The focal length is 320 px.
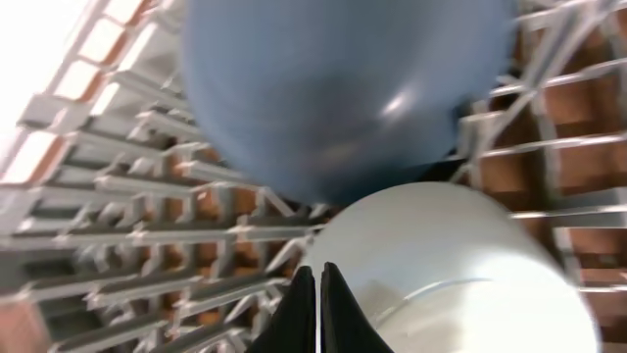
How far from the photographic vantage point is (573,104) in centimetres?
18.8

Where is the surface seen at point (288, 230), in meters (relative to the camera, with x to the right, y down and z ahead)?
(-0.015, 0.037, 0.211)

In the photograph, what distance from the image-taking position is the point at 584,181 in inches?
7.14

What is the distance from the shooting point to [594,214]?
0.175 m

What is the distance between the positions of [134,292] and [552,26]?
12.93 inches

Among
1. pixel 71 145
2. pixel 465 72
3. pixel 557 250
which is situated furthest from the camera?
pixel 71 145

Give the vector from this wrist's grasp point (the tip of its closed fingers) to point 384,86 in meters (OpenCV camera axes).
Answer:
(0.033, -0.074, 0.047)

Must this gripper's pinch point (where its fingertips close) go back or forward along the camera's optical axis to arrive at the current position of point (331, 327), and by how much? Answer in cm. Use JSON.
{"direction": "back", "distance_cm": 3.3}

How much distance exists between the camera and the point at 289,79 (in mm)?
156

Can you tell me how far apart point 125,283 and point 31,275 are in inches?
5.45

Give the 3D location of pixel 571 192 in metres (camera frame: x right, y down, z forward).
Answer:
(0.152, 0.010, 0.184)

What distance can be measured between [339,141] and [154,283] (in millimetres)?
194

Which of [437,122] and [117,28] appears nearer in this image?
[437,122]

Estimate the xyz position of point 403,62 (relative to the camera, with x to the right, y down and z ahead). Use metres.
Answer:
(0.041, -0.050, 0.139)

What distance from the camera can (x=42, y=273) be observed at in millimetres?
301

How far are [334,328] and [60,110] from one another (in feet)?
1.032

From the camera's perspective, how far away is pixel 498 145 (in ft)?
0.663

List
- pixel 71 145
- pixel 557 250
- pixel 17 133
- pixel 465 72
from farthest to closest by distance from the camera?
1. pixel 71 145
2. pixel 17 133
3. pixel 557 250
4. pixel 465 72

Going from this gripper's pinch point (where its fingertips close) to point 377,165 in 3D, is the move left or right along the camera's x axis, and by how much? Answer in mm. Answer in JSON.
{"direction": "right", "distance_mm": 34}

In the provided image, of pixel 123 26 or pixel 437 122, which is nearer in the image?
pixel 437 122

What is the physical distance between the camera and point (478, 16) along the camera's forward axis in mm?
139

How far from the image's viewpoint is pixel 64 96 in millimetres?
268

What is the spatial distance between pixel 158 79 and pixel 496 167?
297 millimetres

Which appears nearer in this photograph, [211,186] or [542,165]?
[542,165]

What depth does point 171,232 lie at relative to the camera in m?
0.222

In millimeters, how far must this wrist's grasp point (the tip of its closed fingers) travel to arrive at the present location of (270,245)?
165

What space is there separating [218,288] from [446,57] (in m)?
0.185
